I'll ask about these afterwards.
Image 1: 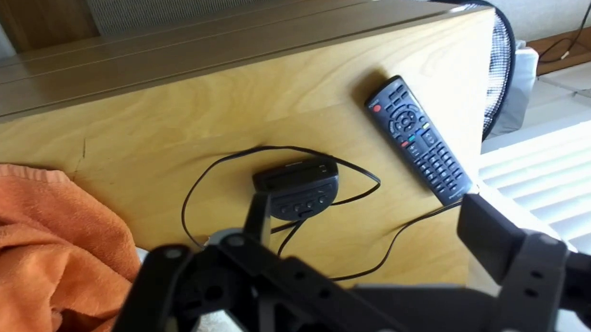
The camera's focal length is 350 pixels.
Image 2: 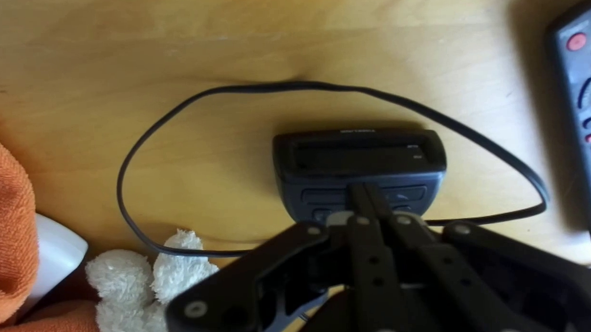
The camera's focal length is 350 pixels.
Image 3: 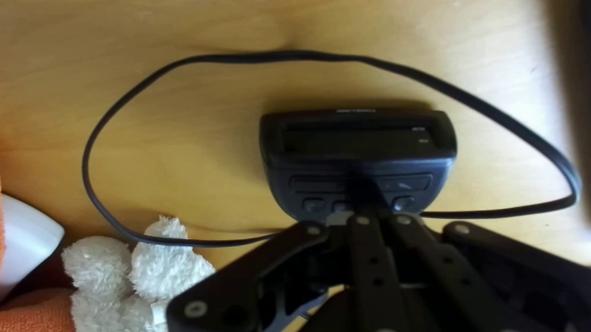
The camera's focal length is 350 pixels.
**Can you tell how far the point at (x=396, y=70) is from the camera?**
14.1 centimeters

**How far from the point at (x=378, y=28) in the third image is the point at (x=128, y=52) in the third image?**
12.3 centimeters

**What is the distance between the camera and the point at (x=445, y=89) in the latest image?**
12.9 centimeters

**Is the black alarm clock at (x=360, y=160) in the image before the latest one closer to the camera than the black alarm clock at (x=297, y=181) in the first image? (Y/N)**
Y

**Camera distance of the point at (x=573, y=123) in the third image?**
20.3 centimeters

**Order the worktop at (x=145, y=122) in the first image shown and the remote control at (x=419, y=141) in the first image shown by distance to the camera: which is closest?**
the worktop

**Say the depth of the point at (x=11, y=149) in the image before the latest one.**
21.3 centimeters

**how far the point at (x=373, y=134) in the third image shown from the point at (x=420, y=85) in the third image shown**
4.0 centimeters

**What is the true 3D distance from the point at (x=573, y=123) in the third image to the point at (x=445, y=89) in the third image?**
12.8 centimeters

